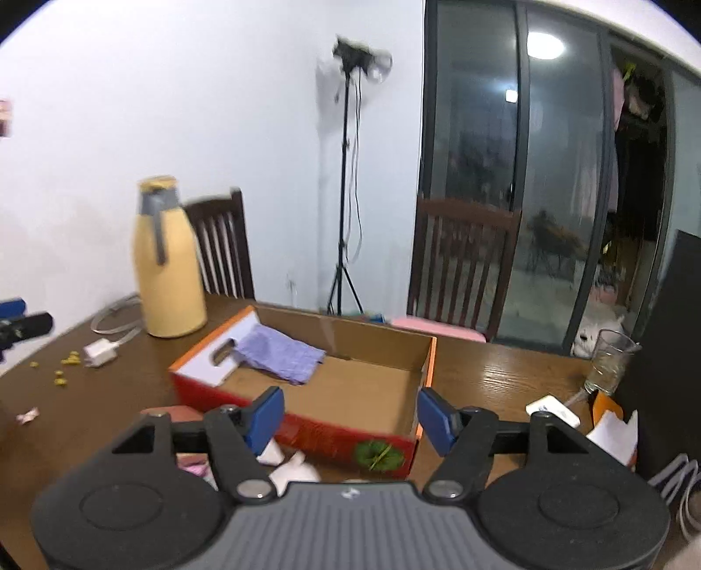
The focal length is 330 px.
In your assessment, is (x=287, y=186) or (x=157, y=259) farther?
(x=287, y=186)

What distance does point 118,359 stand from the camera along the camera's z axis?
505 mm

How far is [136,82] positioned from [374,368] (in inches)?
38.28

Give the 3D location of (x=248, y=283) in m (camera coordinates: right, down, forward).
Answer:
(-0.414, -0.143, 1.270)

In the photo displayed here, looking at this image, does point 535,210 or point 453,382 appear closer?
point 453,382

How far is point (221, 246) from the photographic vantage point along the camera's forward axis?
111.7cm

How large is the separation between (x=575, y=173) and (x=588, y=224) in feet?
1.068

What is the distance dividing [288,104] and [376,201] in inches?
30.31

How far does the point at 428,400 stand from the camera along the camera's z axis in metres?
0.115

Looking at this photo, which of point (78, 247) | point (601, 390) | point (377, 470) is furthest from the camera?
point (78, 247)

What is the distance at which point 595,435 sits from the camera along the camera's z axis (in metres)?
0.364

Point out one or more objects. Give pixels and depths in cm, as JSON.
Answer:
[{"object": "box", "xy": [307, 432], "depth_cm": 32.9}, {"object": "tabletop", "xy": [495, 377], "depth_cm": 51.3}]

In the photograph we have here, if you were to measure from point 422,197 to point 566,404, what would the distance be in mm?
923

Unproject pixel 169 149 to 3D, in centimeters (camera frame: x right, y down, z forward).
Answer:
(-56.1, -52.2, 79.5)

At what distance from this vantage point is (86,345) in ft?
1.748

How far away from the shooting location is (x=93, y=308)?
66.7cm

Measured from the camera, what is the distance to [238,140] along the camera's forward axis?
1.101 metres

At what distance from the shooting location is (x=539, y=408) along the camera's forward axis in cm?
35.4
